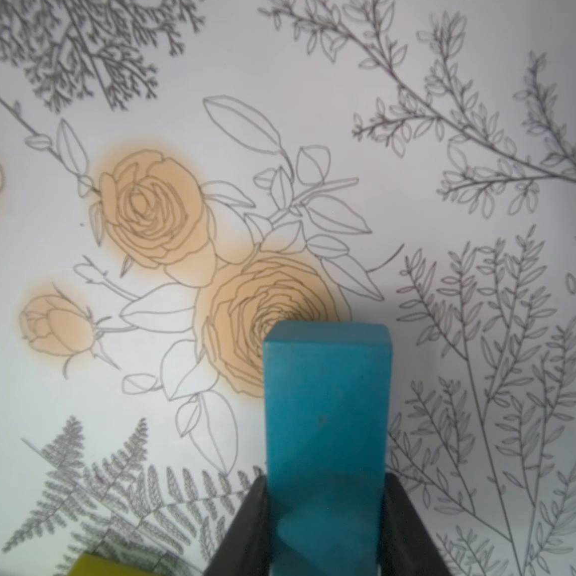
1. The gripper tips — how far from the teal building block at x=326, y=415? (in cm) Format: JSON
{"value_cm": 3.2}
